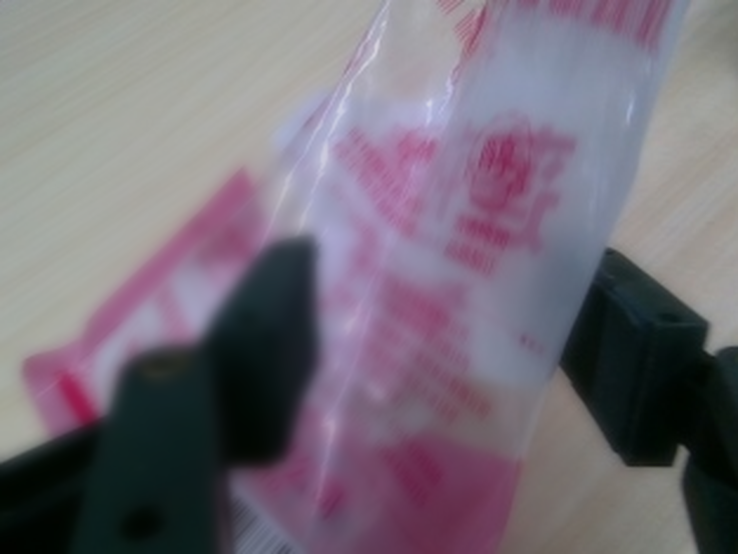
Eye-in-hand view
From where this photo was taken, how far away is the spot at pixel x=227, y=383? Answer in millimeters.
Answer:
77 mm
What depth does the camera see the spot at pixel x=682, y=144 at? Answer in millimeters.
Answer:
184 mm
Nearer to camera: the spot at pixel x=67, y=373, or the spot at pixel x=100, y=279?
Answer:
the spot at pixel x=67, y=373
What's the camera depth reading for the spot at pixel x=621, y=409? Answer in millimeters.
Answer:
76 mm
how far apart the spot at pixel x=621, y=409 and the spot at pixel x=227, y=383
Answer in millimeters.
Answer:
60 mm
